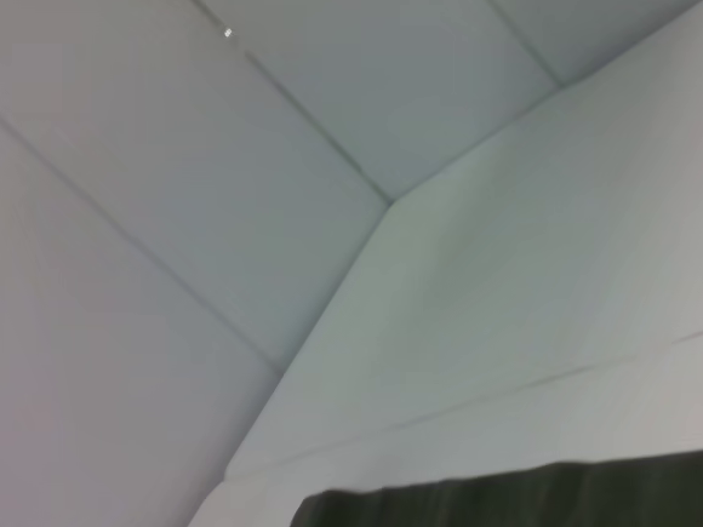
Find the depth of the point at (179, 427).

101.2 centimeters

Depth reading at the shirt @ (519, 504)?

46.4 centimeters

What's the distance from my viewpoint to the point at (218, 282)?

110.7 centimeters

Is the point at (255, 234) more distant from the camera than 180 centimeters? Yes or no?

No

